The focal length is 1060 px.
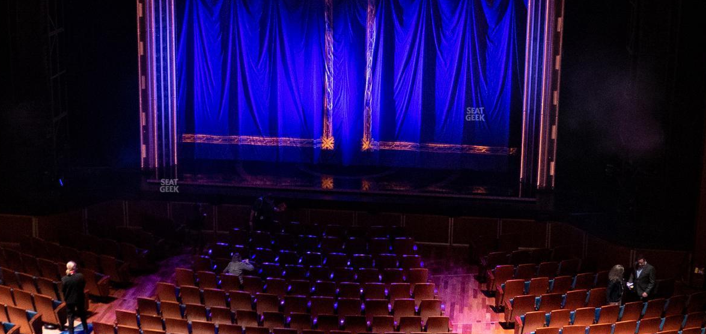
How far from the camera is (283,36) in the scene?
19317 millimetres

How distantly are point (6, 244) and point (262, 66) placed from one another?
18.2 feet

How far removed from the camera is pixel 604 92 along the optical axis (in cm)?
1753

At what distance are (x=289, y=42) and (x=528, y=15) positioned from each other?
4.32 metres

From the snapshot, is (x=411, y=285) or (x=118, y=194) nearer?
(x=411, y=285)

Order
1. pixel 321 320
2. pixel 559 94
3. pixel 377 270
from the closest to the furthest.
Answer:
pixel 321 320
pixel 377 270
pixel 559 94

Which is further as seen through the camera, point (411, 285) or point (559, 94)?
point (559, 94)

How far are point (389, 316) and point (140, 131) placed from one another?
790cm

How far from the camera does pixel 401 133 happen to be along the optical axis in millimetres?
19459

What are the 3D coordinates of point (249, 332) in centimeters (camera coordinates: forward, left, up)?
(1230, 120, -192)

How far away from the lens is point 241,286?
14166 mm

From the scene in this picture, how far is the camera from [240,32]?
1939 centimetres

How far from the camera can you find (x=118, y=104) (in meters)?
19.1

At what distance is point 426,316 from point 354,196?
210 inches

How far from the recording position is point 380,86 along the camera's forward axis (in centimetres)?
1931

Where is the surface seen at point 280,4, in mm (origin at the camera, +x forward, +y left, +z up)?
(19202, 1320, 2969)

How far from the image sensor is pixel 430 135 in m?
19.4

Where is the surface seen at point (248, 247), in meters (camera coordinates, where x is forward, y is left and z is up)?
(16.22, 1.61, -1.24)

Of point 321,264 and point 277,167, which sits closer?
point 321,264

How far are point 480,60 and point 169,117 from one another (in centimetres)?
575

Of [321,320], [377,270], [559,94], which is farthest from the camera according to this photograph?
[559,94]

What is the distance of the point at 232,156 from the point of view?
1979 centimetres

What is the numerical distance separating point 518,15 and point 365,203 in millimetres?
4306
